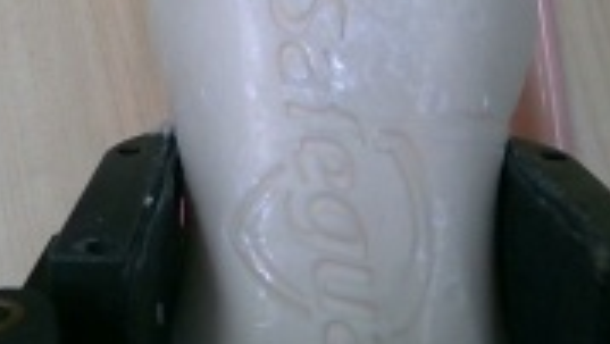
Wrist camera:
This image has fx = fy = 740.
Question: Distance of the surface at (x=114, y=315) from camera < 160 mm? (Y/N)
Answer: Y.

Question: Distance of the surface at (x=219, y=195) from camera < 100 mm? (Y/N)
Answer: Y.

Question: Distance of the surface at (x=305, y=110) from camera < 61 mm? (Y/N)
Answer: N.

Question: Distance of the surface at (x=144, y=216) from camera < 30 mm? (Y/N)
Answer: N.

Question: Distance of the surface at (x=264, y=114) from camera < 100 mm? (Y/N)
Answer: Y.

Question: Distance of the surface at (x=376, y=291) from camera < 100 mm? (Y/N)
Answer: Y.

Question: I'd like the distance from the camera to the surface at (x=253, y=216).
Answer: 76 mm.

